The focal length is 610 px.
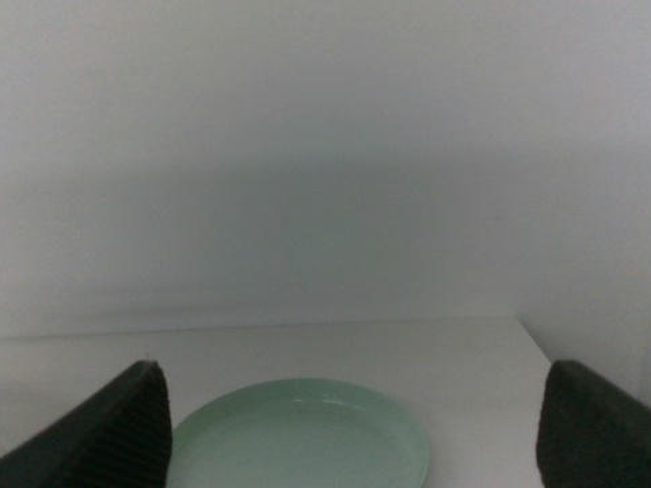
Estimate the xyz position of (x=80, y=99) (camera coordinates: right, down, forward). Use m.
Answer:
(-0.240, -0.141, 0.599)

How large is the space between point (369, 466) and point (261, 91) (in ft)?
1.186

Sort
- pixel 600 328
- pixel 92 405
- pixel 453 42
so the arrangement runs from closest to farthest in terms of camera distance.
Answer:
1. pixel 92 405
2. pixel 453 42
3. pixel 600 328

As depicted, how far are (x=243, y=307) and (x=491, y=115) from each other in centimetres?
32.6

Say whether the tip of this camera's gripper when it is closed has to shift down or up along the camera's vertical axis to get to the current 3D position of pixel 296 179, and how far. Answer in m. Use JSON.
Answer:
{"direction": "up", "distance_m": 0.099}

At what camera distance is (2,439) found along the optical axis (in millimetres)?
485

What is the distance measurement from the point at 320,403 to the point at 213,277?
21.0 cm

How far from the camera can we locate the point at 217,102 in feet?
1.975

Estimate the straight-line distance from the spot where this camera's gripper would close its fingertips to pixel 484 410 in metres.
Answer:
0.414

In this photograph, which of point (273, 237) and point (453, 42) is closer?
point (453, 42)

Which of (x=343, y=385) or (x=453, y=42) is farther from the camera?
(x=453, y=42)

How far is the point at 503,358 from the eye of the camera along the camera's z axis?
1.920 ft

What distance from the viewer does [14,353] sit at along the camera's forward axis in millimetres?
638

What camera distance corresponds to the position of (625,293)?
26.48 inches

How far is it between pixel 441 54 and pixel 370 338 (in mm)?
291

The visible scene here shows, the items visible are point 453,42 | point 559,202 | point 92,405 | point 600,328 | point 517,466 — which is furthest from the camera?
point 600,328

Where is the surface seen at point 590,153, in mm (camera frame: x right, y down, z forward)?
(267, -91, 626)

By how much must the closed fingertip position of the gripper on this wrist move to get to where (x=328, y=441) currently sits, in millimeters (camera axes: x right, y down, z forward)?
(-3, 117, 346)

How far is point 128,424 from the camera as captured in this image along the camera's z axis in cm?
9.6

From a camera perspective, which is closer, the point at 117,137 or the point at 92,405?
the point at 92,405

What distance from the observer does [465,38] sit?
0.589 m

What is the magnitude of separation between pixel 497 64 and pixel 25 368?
54.9 centimetres

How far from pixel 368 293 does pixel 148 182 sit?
0.259m

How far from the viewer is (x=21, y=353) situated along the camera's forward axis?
638 millimetres

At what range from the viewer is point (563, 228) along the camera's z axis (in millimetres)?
649

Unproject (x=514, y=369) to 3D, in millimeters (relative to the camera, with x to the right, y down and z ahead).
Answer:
(173, 115, 564)

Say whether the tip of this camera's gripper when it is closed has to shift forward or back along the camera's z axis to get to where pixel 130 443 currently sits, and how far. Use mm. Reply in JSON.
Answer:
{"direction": "back", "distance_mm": 21}
